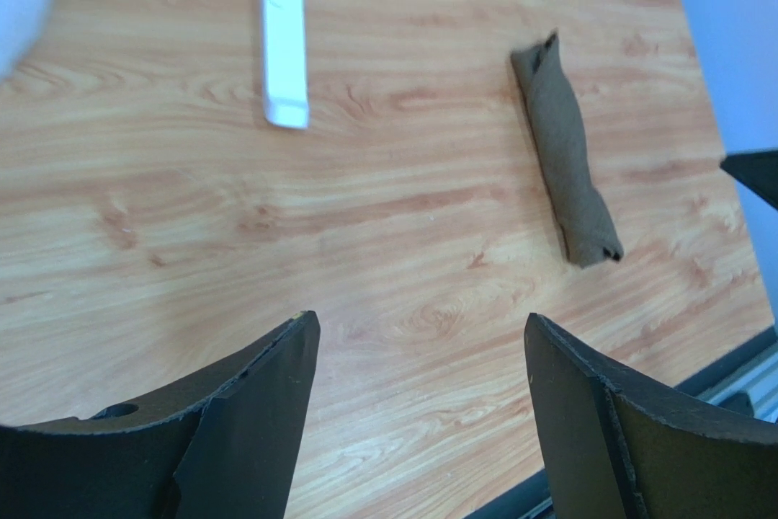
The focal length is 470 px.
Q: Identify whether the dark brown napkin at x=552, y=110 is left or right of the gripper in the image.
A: right
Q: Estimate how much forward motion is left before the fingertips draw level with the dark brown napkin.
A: roughly 37 centimeters
